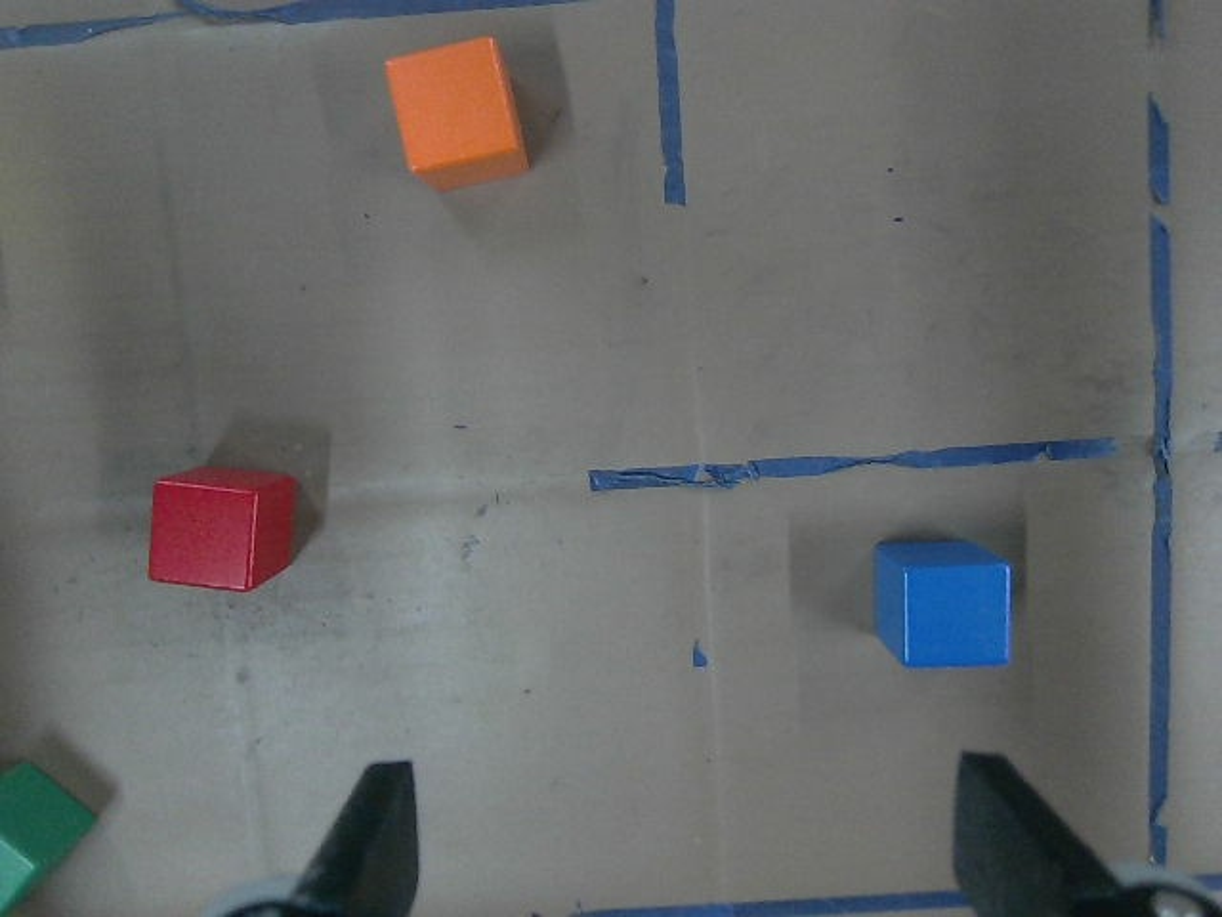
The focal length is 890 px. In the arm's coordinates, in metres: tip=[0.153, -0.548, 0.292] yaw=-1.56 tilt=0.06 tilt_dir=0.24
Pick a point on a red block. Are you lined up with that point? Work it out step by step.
Red block: pixel (222, 520)
Spot straight below the gripper: (649, 543)
Offset right in the picture ≈ -0.198 m
Offset up in the picture ≈ 0.022 m
Picture right, in the arm's axes = (cos(yaw), sin(yaw)) = (cos(-1.56), sin(-1.56)) = (0.011, -1.000)
Picture up, in the arm's axes = (-sin(yaw), cos(yaw)) = (1.000, 0.011)
Move = offset right × picture right + offset up × picture up = -0.198 × (0.011, -1.000) + 0.022 × (1.000, 0.011) = (0.020, 0.198) m
New position = tip + move = (0.153, -0.548) + (0.020, 0.198) = (0.173, -0.350) m
Length of the move = √(0.020² + 0.198²) = 0.199 m
Lined up (within 0.02 m)? 0.199 ≥ 0.02, so no
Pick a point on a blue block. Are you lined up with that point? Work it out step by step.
Blue block: pixel (940, 591)
Spot straight below the gripper: (649, 543)
Offset right in the picture ≈ 0.131 m
Offset up in the picture ≈ -0.018 m
Picture right, in the arm's axes = (cos(yaw), sin(yaw)) = (cos(-1.56), sin(-1.56)) = (0.011, -1.000)
Picture up, in the arm's axes = (-sin(yaw), cos(yaw)) = (1.000, 0.011)
Move = offset right × picture right + offset up × picture up = 0.131 × (0.011, -1.000) + (-0.018) × (1.000, 0.011) = (-0.017, -0.131) m
New position = tip + move = (0.153, -0.548) + (-0.017, -0.131) = (0.136, -0.679) m
Length of the move = √((-0.017)² + (-0.131)²) = 0.132 m
Lined up (within 0.02 m)? 0.132 ≥ 0.02, so no
